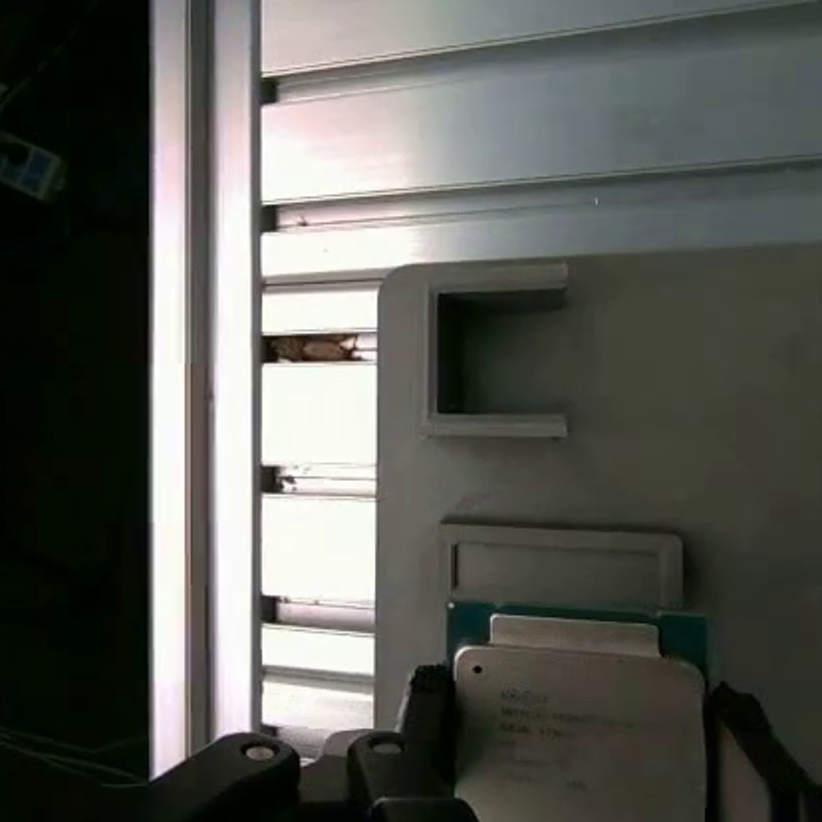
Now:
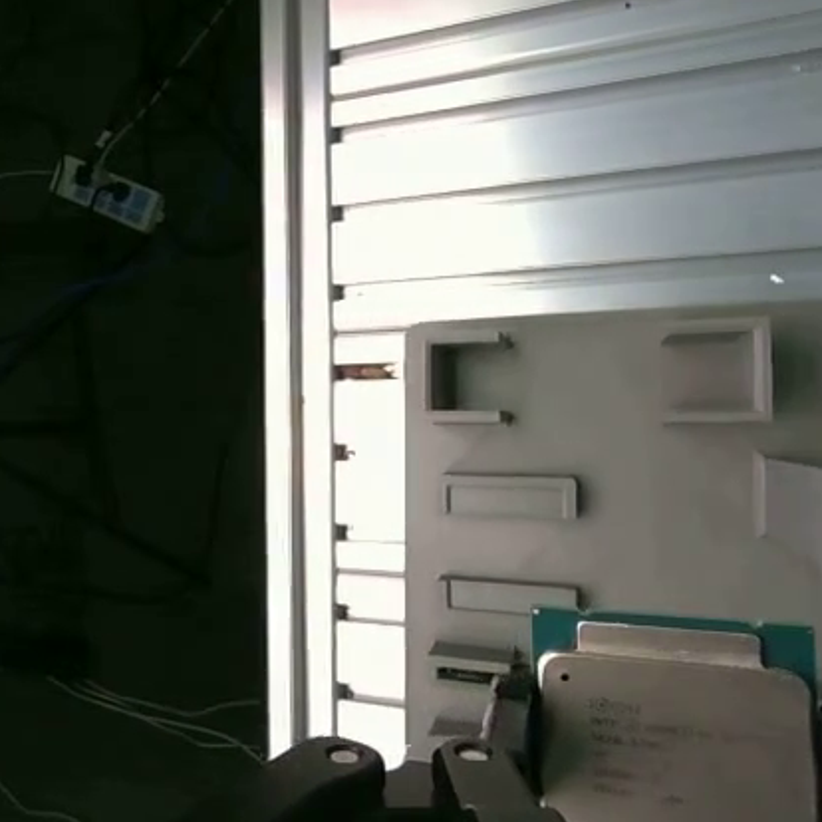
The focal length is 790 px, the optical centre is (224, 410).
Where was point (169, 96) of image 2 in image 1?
[74, 45]
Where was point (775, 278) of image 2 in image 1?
out of view
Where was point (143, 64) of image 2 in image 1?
[45, 8]
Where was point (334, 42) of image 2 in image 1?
out of view
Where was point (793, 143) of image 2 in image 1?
out of view
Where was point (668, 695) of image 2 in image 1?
moved
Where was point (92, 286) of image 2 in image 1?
out of view
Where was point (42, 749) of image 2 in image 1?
out of view
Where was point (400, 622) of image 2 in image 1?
hidden
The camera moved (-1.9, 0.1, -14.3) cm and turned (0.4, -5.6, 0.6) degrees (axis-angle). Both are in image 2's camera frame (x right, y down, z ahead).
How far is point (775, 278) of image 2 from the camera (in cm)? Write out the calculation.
Same point in image 1: out of view, so can't triangulate
Depth ~ 30.1 cm
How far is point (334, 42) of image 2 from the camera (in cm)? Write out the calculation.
Same point in image 1: out of view, so can't triangulate
Depth ~ 36.5 cm
